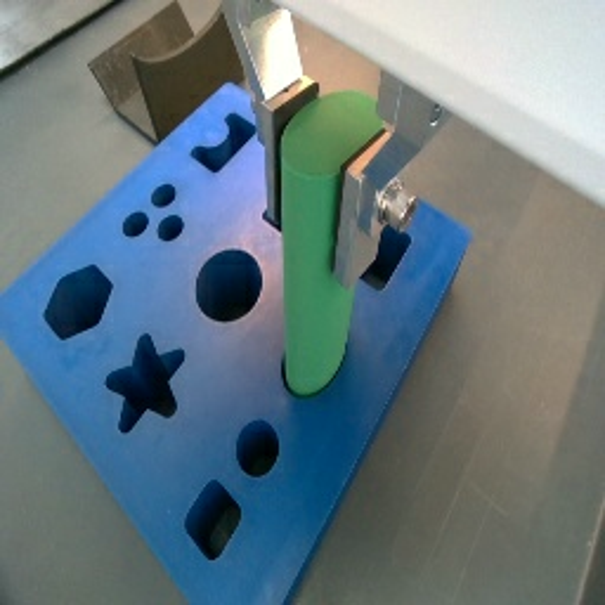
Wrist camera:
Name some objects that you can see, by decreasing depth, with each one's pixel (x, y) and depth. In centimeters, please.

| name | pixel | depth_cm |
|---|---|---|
| brown curved bracket | [161, 72] | 32.8 |
| blue shape sorting board | [154, 329] | 22.6 |

